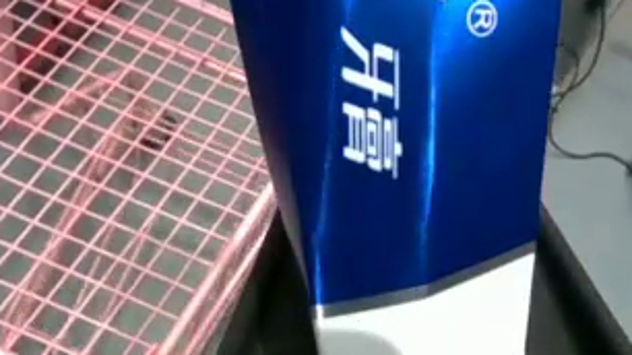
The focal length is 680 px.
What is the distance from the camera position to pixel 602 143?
56.33 inches

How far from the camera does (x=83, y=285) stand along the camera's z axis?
3.551 ft

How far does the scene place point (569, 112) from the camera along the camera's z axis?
4.798ft

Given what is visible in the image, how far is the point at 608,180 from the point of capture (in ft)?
4.51

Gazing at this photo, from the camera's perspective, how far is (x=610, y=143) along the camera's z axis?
4.708 feet
